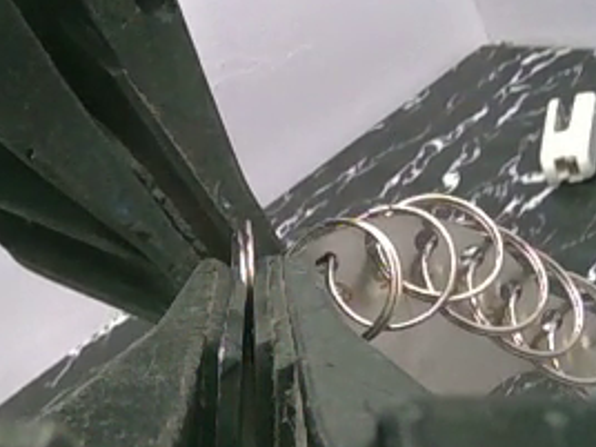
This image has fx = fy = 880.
In the real scene, the spot at (408, 50) and the spot at (512, 121) are separated by 20.4 cm, point to point.
Depth comparison of the spot at (172, 176) and the spot at (272, 103): the farther is the spot at (272, 103).
Out of the spot at (408, 50) and the spot at (70, 363), the one further from the camera is the spot at (408, 50).
